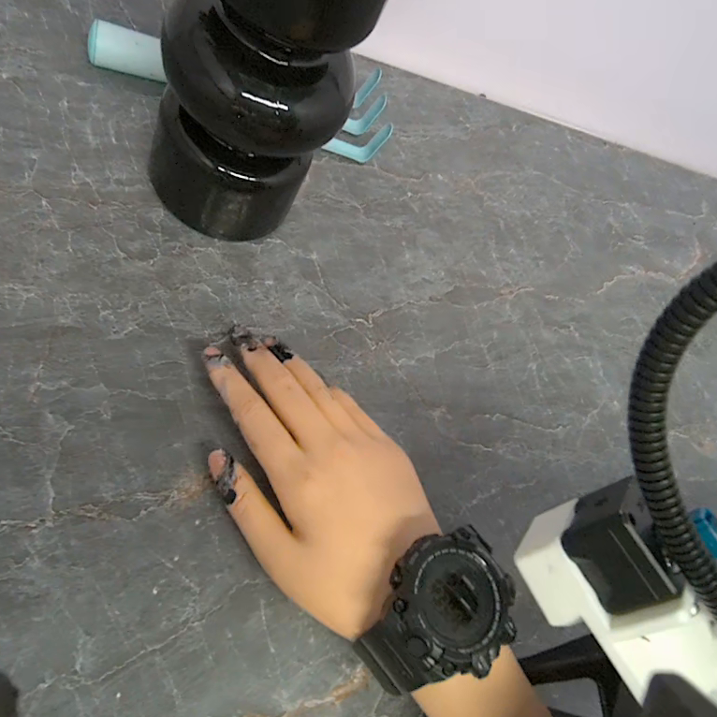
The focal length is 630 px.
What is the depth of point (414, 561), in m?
0.259
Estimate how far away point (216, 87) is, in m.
0.302
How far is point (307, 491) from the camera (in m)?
0.282
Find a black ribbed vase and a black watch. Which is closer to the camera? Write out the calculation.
Black ribbed vase: at (265, 23), depth ≈ 27.6 cm
Black watch: at (440, 636), depth ≈ 24.7 cm
Compare the depths: 24.7 < 27.6
Closer to the camera: black watch
